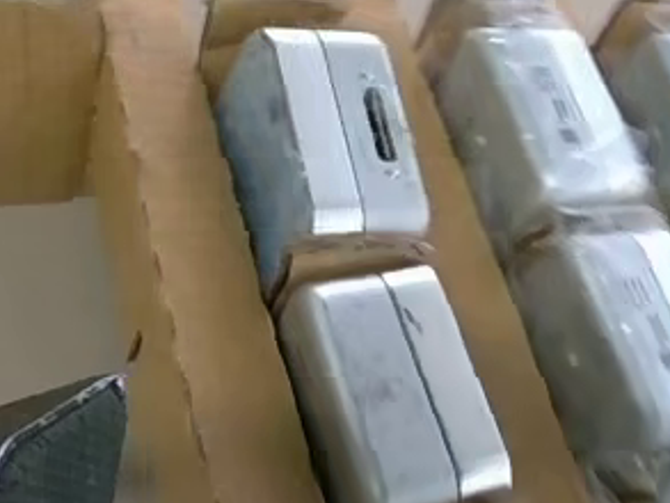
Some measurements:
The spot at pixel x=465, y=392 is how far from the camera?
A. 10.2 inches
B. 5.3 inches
B
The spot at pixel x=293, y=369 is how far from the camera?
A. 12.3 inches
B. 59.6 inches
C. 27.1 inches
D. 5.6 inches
D
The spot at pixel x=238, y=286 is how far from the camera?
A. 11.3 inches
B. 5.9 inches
B
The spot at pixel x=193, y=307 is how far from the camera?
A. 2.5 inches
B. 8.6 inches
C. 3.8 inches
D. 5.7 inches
D
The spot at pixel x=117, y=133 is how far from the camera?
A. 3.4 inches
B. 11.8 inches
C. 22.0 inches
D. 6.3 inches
D
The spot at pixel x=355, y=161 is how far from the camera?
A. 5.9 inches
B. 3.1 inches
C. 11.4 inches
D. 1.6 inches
A
